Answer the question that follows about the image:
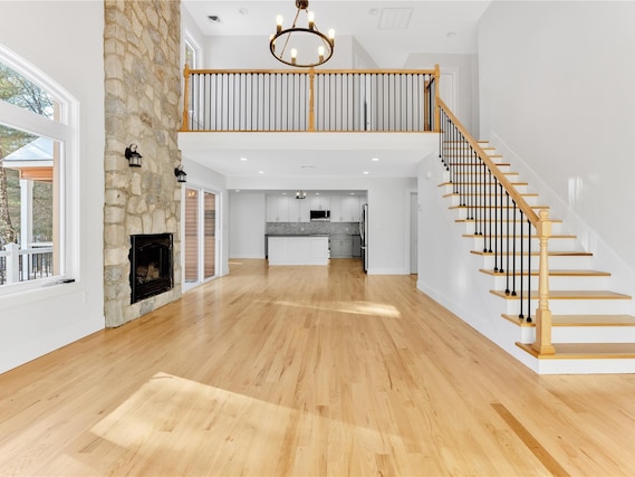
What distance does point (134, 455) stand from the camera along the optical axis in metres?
1.63

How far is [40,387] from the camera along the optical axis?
7.81 feet

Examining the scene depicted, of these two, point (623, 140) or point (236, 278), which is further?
point (236, 278)

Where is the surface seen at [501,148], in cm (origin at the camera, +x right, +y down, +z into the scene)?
(299, -147, 537)

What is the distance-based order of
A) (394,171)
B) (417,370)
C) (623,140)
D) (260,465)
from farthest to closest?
1. (394,171)
2. (623,140)
3. (417,370)
4. (260,465)

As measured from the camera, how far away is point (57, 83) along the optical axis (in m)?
3.14

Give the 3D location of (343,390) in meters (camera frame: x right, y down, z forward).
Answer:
(0.17, 1.01, 2.24)

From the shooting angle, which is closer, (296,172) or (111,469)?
(111,469)

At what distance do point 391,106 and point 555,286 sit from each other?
601cm

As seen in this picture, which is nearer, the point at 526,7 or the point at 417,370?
the point at 417,370

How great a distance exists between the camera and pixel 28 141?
3.00 meters

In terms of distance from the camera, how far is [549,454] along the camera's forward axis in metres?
1.56

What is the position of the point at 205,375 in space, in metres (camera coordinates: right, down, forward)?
(-0.81, 1.00, 2.50)

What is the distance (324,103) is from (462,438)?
239 inches

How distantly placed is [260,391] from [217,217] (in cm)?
578

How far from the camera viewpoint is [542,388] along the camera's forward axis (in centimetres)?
222

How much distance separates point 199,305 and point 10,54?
3279 mm

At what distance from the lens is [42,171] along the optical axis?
318 centimetres

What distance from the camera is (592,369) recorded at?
2429 mm

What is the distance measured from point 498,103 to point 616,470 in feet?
18.0

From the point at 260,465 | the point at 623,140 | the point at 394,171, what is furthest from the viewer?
the point at 394,171

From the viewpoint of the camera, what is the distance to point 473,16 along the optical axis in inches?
250

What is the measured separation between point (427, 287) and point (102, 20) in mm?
5494
